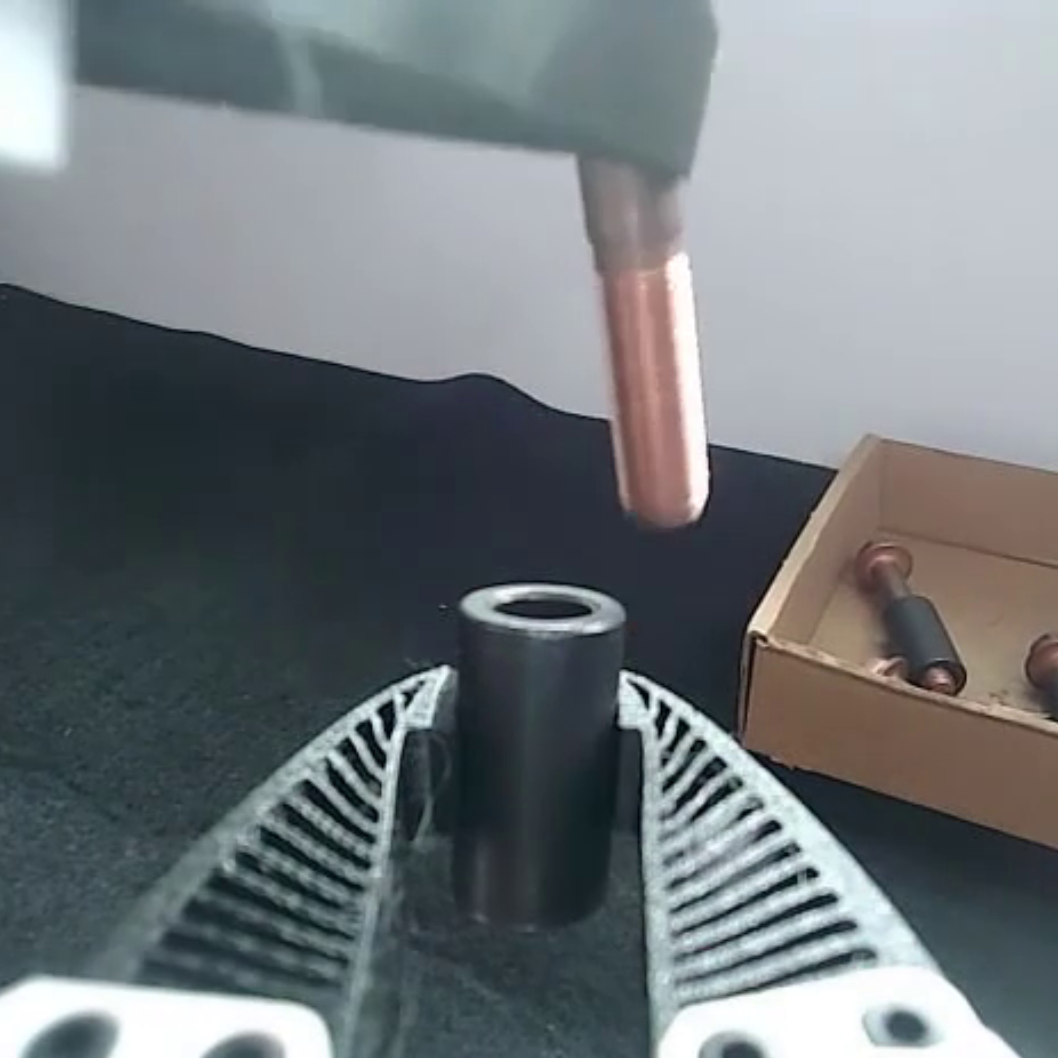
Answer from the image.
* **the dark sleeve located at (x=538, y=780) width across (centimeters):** 1.9
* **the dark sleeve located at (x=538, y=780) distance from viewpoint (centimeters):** 11.8
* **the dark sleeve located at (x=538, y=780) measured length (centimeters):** 4.1
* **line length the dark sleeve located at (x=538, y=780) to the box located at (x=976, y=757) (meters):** 0.185
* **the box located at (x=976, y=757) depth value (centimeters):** 26.5
